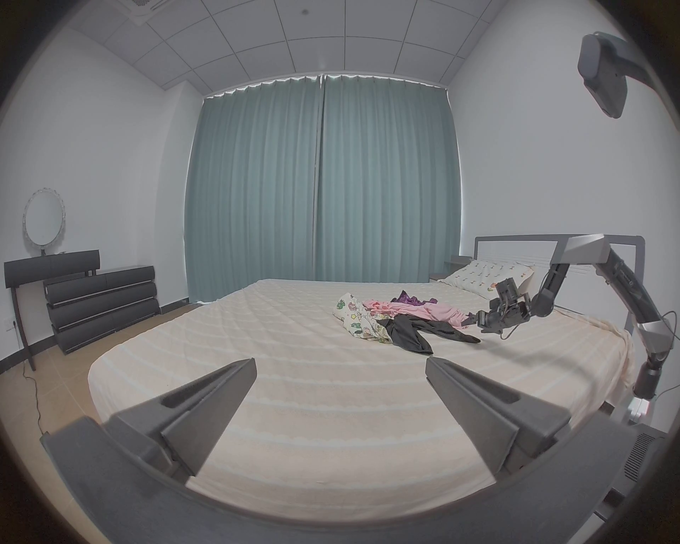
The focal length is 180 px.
(1) what's the real distance the spot at pixel 265,184 to the spot at pixel 275,173
(in meters) Tell me briefly.
Solution: Roughly 0.16 meters in a straight line.
(2) The spot at pixel 306,348 — depth in meters? Tell me briefly.
Solution: I'd say 0.51 meters.
(3) I want the depth gap: how far behind the spot at pixel 384,355 is the spot at pixel 336,167 in meters? Tell me briefly.
Solution: Close to 1.27 meters.
(4) is the spot at pixel 275,173 nearer to camera compared to the spot at pixel 270,315
Solution: No
(5) What's the distance to the spot at pixel 450,246 from the camera position in meters? Tell me briefly.
Solution: About 1.88 meters.
(6) Taking depth into account, what's the distance between the spot at pixel 306,348 and the spot at pixel 270,315 in meters? Tell me briefly.
Solution: 0.31 meters or so.
(7) what is distance of the spot at pixel 265,184 to the camera
(in meters) Tell me briefly.
Solution: Looks like 1.78 meters.
